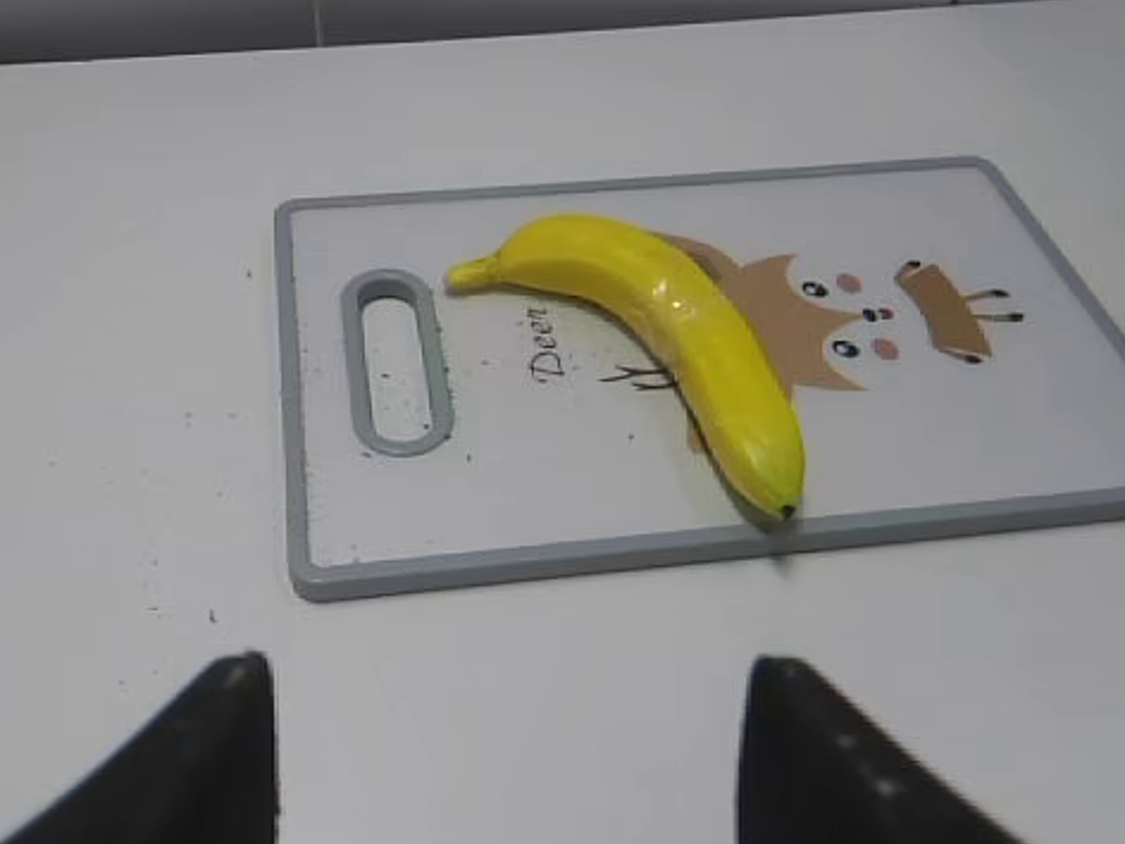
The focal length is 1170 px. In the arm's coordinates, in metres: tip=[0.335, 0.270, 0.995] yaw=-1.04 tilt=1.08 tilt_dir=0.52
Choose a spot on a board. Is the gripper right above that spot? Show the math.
Board: pixel (1052, 444)
Where the gripper would land: below the image
Offset right in the image ≈ 0.224 m
Offset up in the image ≈ 0.243 m
Image right, in the arm's axes = (cos(yaw), sin(yaw)) = (cos(-1.04), sin(-1.04)) = (0.506, -0.862)
Image up, in the arm's axes = (-sin(yaw), cos(yaw)) = (0.862, 0.506)
Move = offset right × image right + offset up × image up = 0.224 × (0.506, -0.862) + 0.243 × (0.862, 0.506) = (0.323, -0.070) m
Goal = tip + move = (0.335, 0.270) + (0.323, -0.070) = (0.658, 0.200) m
Distance to move = √(0.323² + (-0.070)²) = 0.330 m
Lined up (within 0.02 m)? 0.330 ≥ 0.02, so no
